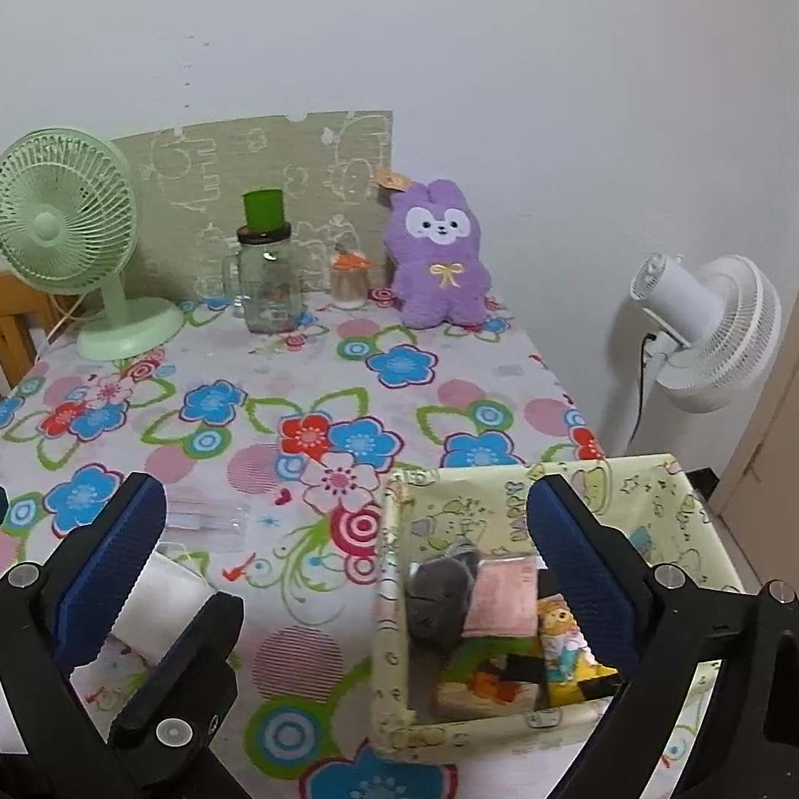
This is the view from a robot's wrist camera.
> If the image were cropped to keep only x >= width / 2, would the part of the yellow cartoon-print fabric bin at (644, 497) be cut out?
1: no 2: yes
1
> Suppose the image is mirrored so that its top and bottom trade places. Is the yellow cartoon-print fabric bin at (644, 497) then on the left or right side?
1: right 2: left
1
